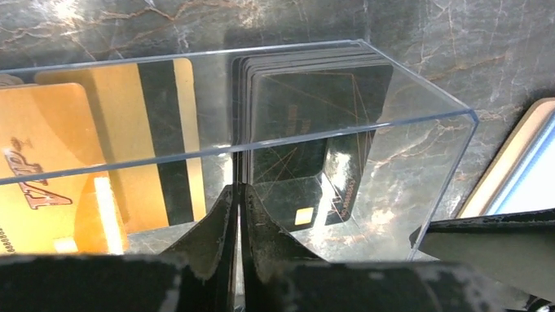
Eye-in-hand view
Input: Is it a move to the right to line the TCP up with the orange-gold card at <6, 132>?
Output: No.
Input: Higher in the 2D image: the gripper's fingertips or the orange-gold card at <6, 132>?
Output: The orange-gold card at <6, 132>.
